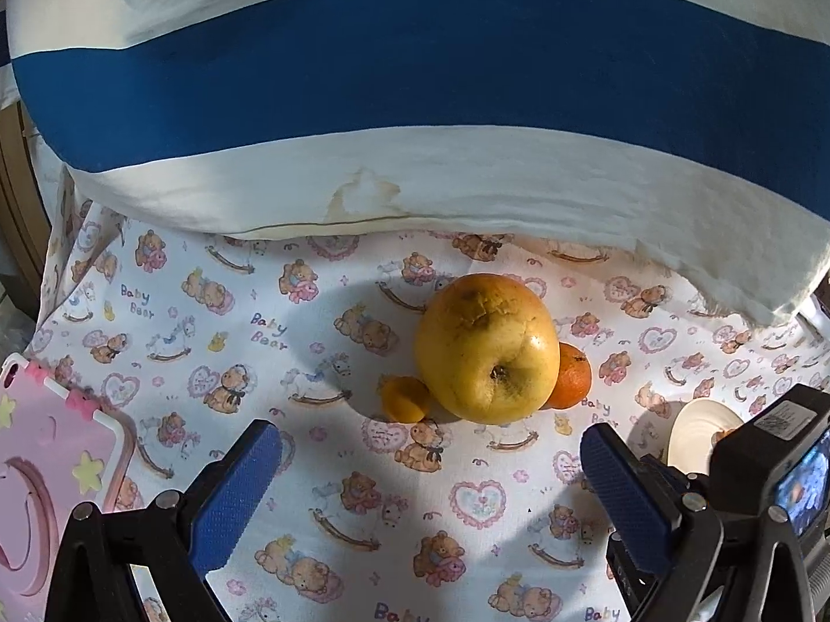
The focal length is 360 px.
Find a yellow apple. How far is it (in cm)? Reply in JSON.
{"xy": [486, 345], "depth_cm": 17.8}
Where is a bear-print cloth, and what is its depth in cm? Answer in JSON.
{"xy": [435, 552], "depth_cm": 17.1}
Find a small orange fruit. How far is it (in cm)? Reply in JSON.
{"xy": [573, 382], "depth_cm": 22.9}
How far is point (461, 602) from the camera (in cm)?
15.3
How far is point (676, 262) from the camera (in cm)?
11.2
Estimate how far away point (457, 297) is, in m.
0.195
